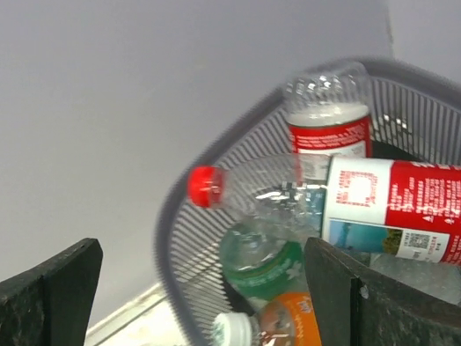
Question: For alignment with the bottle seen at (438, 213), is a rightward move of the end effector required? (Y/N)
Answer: Y

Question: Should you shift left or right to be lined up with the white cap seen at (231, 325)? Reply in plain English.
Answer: My answer: right.

